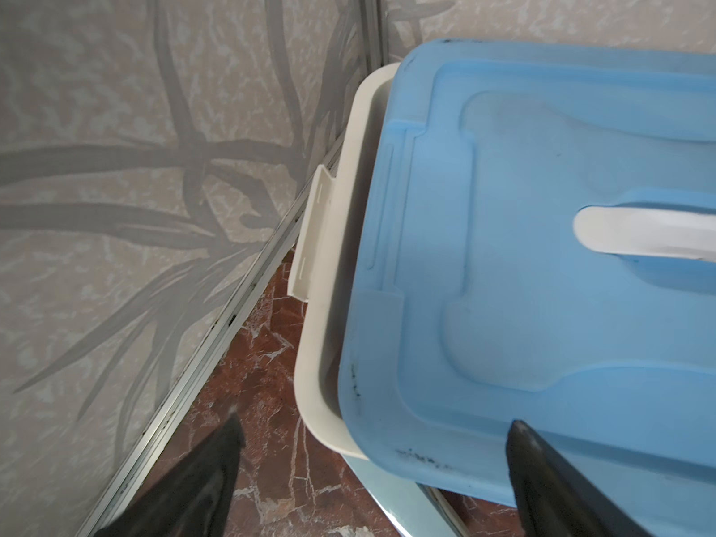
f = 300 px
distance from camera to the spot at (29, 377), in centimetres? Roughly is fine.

25 cm

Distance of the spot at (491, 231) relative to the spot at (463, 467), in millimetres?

105 mm

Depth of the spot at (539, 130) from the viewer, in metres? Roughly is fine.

0.17 m

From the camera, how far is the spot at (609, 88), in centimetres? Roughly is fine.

18 cm

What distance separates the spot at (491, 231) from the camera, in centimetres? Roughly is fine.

16 cm

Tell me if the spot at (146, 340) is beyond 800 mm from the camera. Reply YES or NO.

NO

